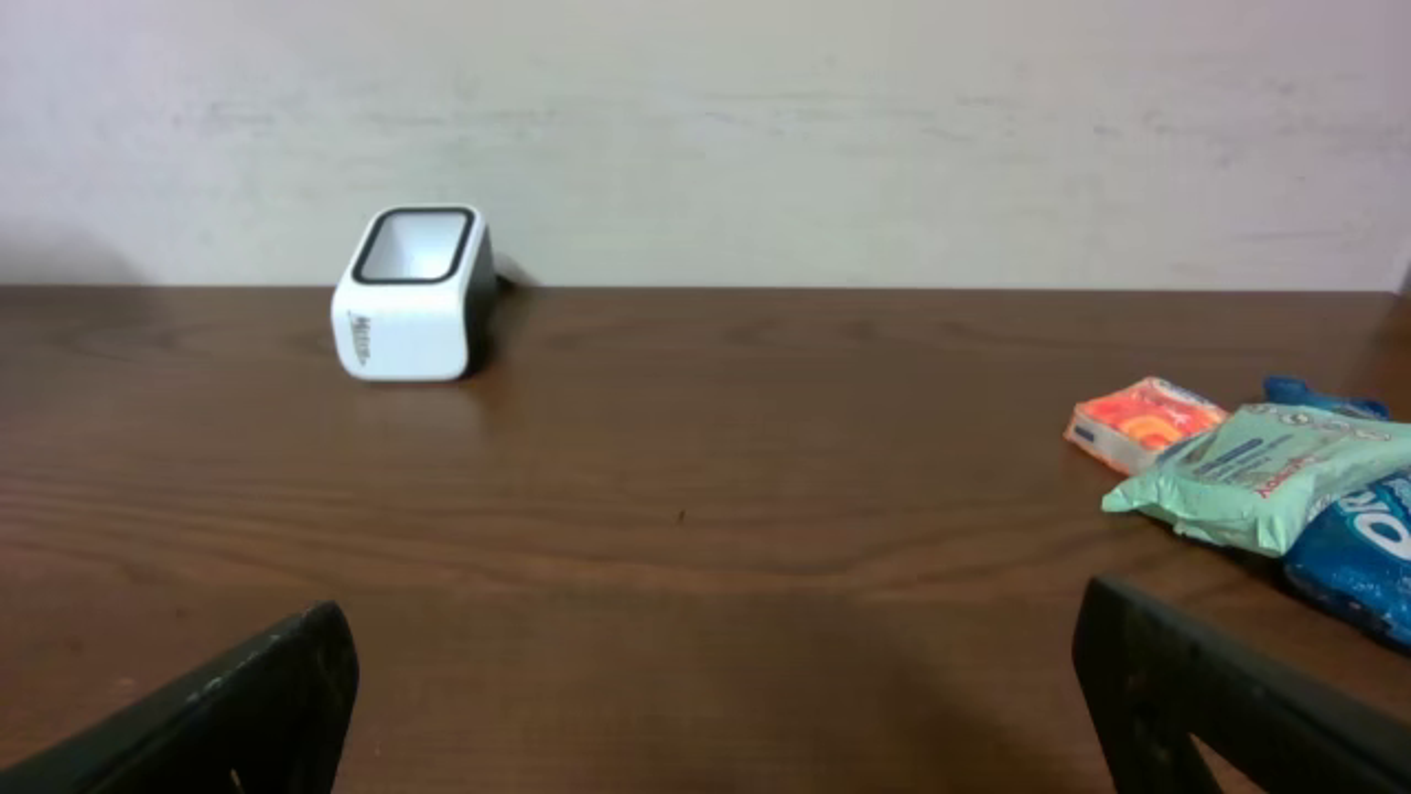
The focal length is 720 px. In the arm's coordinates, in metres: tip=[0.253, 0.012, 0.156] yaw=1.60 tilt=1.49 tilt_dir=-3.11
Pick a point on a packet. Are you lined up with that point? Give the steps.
Packet: at (1237, 486)
Going straight down, the gripper lands: below the image
Error right in the image ≈ 0.247 m
Error up in the image ≈ 0.205 m
Image right, in the arm's axes = (cos(yaw), sin(yaw)) = (cos(1.60), sin(1.60)) = (-0.029, 1.000)
Image up, in the arm's axes = (-sin(yaw), cos(yaw)) = (-1.000, -0.029)
Move = error right × image right + error up × image up = 0.247 × (-0.029, 1.000) + 0.205 × (-1.000, -0.029) = (-0.212, 0.241) m
New position = tip + move = (0.253, 0.012) + (-0.212, 0.241) = (0.041, 0.253) m
Length of the move = √((-0.212)² + 0.241²) = 0.321 m
Lined up (within 0.02 m)? 0.321 ≥ 0.02, so no
